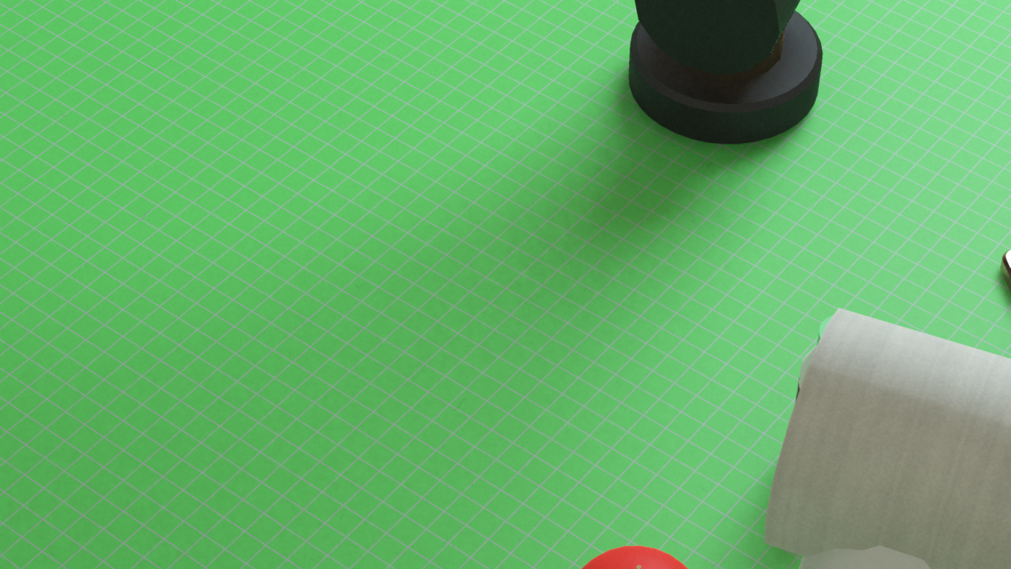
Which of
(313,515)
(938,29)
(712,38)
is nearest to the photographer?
(313,515)

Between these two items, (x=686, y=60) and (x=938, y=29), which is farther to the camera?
(x=938, y=29)

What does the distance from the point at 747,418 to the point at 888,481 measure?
73.1cm

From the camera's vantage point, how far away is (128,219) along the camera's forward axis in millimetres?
1368

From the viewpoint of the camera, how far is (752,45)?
135.4 cm

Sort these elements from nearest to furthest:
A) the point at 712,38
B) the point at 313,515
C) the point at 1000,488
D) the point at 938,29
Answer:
the point at 1000,488
the point at 313,515
the point at 712,38
the point at 938,29

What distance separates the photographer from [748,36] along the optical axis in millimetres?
1350

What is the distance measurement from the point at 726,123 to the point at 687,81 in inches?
1.49

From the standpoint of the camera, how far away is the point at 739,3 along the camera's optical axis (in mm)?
1336

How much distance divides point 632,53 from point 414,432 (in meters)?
0.330

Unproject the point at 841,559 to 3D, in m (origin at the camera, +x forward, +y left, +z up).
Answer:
(0.537, -0.083, -0.068)

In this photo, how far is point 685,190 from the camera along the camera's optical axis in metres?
1.385

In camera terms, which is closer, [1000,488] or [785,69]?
[1000,488]

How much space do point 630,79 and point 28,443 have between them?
1.541ft

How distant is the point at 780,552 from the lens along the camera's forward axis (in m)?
1.187

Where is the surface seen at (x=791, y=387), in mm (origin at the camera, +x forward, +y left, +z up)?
(1270, -168, -60)

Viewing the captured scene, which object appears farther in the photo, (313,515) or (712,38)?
(712,38)

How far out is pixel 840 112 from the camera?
4.716 feet

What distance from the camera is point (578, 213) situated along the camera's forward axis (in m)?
1.371

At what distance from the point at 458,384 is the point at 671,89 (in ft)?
0.862

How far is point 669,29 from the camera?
1.374 metres

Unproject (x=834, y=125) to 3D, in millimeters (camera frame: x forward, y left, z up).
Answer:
(1429, -217, 105)
